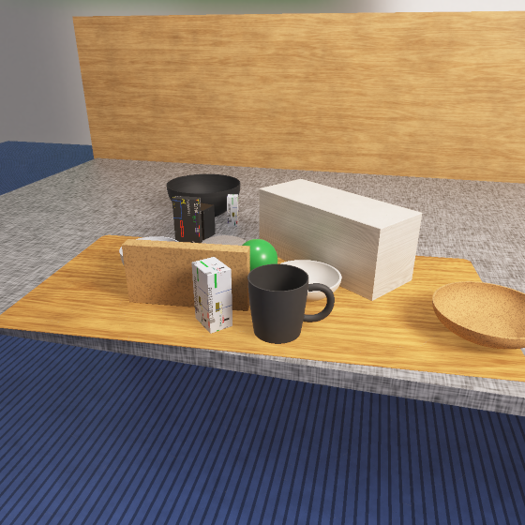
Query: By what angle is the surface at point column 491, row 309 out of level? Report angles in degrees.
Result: 30°.
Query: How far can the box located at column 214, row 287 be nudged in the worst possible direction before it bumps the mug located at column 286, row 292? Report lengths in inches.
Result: 0.9 in.
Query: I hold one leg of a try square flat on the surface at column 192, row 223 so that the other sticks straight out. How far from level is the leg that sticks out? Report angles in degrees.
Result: 0°.
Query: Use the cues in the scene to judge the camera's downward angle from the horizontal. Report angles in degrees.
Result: 25°.
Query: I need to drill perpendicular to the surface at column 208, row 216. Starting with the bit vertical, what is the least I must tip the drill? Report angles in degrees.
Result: 90°.
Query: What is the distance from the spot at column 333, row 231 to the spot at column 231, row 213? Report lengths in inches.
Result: 12.2 in.
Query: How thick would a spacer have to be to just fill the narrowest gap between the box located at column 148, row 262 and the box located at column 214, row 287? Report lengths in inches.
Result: 0.3 in.
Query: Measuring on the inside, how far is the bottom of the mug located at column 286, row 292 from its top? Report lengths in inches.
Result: 3.0 in.
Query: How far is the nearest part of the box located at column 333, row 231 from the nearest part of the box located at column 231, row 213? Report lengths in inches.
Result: 4.7 in.
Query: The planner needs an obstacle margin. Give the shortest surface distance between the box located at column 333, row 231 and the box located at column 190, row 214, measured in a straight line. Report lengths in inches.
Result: 4.2 in.
